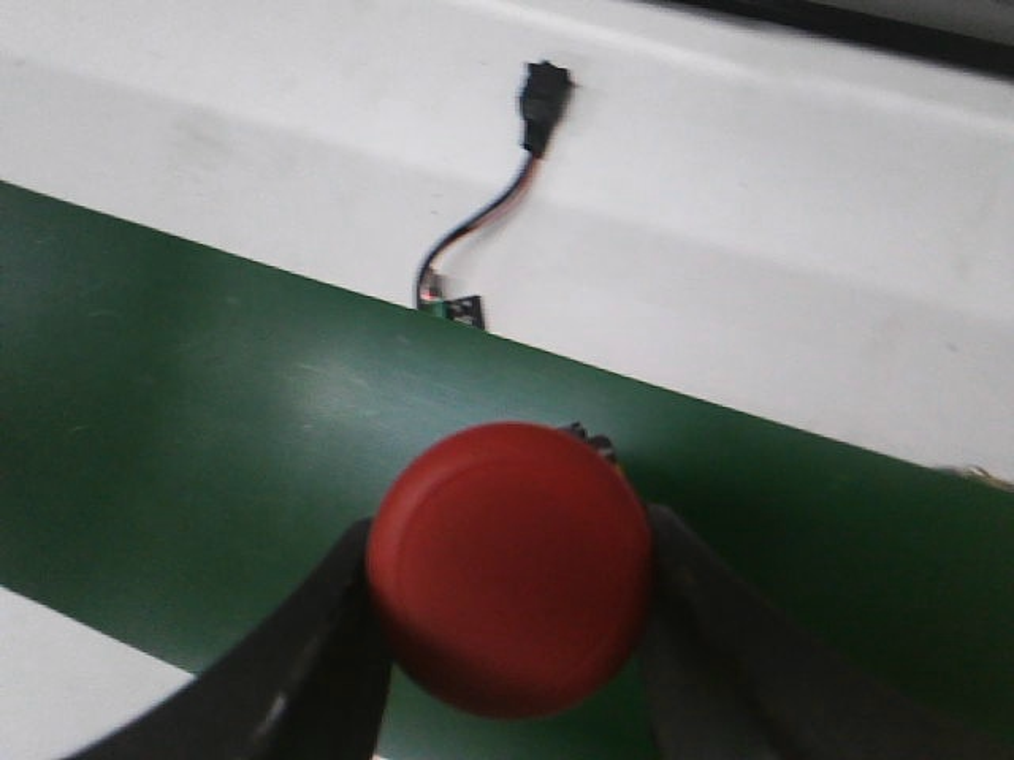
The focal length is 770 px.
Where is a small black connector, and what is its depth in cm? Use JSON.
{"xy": [544, 98], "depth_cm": 33.1}
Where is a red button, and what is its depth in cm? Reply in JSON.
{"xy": [509, 554], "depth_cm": 9.5}
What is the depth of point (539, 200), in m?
0.34
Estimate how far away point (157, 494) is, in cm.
28.0
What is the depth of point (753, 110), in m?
0.33
